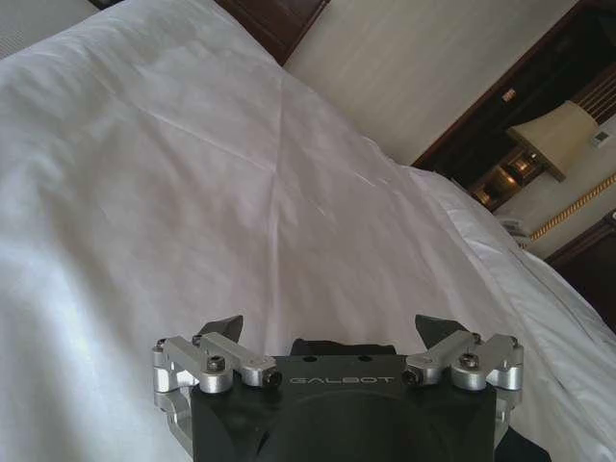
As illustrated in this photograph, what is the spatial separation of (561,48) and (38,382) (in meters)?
3.732

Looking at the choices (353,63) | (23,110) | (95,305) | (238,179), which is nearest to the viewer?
(95,305)

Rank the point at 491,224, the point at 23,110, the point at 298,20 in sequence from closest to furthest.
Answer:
the point at 23,110, the point at 491,224, the point at 298,20

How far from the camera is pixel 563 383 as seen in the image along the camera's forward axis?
2.632 feet

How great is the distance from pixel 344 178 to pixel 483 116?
2.994 metres

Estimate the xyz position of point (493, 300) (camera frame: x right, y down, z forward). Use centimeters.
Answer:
(41.8, 14.5, 86.3)

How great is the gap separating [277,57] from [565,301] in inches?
83.54

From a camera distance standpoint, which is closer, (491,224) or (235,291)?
(235,291)

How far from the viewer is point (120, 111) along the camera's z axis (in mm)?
405

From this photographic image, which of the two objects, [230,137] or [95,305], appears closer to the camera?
[95,305]

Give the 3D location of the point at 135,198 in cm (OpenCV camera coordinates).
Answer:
(-14.6, -3.2, 31.7)

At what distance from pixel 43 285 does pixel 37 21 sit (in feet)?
2.608

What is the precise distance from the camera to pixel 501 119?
3.220 meters

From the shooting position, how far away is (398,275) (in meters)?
0.592

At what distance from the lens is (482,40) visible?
9.759 feet

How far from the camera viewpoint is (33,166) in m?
0.268

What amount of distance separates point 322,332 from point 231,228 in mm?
133

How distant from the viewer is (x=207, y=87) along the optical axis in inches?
23.49

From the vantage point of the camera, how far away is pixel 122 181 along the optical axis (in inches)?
12.66

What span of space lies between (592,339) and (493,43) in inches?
112.02

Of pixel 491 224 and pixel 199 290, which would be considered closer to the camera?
pixel 199 290

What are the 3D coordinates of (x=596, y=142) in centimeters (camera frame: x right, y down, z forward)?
(165.1, -54.3, 217.6)

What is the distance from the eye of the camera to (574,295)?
1607mm
